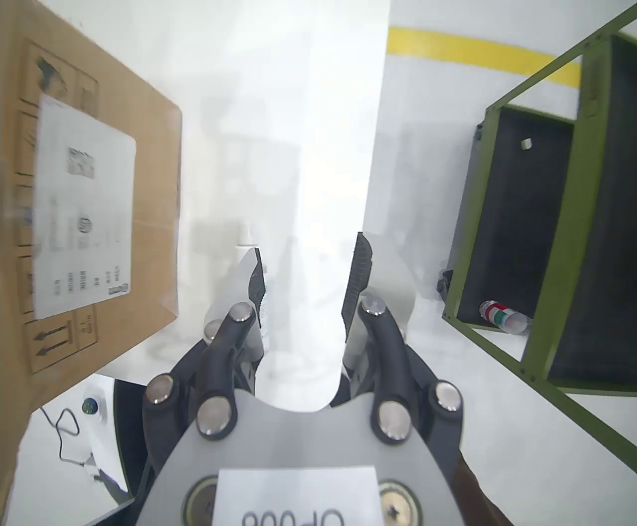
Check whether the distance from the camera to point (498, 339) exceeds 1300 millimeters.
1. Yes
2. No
2.
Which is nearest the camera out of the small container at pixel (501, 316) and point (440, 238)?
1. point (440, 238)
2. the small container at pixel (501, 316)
2.
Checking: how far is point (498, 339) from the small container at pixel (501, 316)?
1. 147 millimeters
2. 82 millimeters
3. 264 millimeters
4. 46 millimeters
3.
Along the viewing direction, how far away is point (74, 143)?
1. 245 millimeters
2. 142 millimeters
2.
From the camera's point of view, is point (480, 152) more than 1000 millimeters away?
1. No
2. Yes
1.
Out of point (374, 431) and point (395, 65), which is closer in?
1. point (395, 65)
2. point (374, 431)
2.
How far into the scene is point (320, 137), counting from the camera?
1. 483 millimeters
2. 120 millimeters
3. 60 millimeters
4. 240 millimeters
4.
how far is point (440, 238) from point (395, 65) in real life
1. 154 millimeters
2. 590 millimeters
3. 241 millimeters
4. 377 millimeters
2.
